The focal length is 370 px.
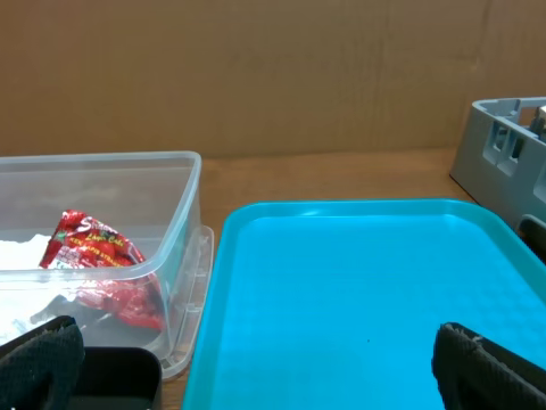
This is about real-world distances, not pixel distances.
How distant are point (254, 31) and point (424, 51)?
0.824 ft

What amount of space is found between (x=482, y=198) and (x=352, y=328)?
270 millimetres

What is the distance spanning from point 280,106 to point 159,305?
0.412 metres

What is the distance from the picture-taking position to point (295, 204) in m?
0.444

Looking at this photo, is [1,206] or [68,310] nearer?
[68,310]

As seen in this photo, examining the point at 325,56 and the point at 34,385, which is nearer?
the point at 34,385

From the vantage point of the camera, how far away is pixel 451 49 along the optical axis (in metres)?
0.547

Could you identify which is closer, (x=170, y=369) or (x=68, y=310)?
(x=68, y=310)

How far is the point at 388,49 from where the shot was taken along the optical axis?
543 millimetres

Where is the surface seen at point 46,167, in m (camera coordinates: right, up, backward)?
(-0.231, 0.038, -0.366)

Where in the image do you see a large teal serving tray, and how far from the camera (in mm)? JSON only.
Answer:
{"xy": [372, 273], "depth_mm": 356}

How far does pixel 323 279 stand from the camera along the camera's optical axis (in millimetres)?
352

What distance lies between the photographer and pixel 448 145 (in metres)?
0.625

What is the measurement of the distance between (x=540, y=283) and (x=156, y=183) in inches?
14.50

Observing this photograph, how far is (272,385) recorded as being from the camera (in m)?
0.258

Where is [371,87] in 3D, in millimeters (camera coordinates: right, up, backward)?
(150, 180, -570)

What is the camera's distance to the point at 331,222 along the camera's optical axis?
1.419ft

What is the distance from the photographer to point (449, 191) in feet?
1.612
